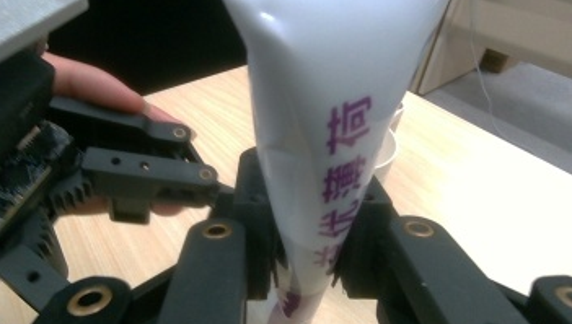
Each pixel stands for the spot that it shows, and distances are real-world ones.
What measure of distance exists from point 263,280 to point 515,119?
1939 mm

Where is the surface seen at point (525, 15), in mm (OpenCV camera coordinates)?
(873, -538, 1323)

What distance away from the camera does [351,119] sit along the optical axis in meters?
0.05

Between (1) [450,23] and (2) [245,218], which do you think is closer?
(2) [245,218]

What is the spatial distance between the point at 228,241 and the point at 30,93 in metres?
0.07

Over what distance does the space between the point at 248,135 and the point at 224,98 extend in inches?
3.38

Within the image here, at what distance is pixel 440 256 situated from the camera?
0.07 meters

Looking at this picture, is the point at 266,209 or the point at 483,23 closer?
the point at 266,209

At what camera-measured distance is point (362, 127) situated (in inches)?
2.02

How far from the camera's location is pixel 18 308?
24.8 cm

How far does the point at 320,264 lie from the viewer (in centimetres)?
7.4

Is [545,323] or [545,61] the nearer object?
[545,323]

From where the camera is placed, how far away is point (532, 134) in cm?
160.6

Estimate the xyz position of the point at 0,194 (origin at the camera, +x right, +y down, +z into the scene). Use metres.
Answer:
(-0.083, 0.009, 0.097)

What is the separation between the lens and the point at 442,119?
48.4 centimetres

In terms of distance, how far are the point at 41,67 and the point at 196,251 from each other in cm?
6.9

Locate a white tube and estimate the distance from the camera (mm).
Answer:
(323, 118), 48 mm

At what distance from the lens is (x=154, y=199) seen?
0.442 feet
